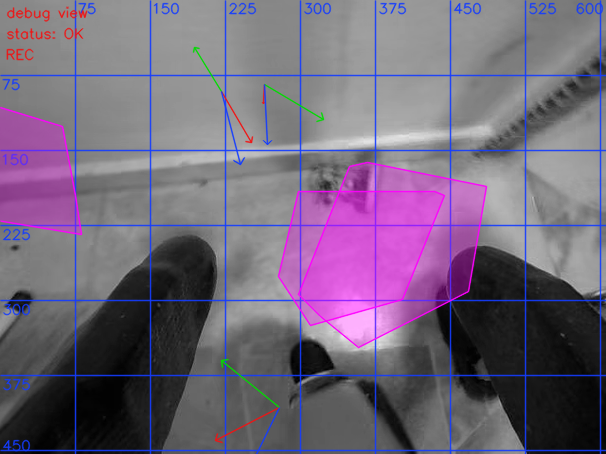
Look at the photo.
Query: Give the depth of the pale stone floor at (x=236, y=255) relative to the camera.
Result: The camera is 67.2 centimeters from the pale stone floor at (x=236, y=255).
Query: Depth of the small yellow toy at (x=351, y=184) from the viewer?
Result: The small yellow toy at (x=351, y=184) sits about 68.4 centimeters away.
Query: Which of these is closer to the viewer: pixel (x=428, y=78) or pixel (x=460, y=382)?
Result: Pixel (x=428, y=78) is in front.
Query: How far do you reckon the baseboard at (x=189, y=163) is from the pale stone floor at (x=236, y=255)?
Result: About 17.7 centimeters apart.
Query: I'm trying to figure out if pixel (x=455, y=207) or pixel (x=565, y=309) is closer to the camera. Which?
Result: Pixel (x=565, y=309) is closer.
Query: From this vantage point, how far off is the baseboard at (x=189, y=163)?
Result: Maybe 61.2 centimeters.
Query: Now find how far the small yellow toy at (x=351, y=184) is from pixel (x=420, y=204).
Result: 13.1 centimeters
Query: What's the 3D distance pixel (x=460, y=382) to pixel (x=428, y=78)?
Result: About 48.9 centimeters, straight-line.
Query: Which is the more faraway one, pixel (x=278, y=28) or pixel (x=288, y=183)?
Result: I think pixel (x=288, y=183).
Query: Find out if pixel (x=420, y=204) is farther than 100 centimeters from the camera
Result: No.
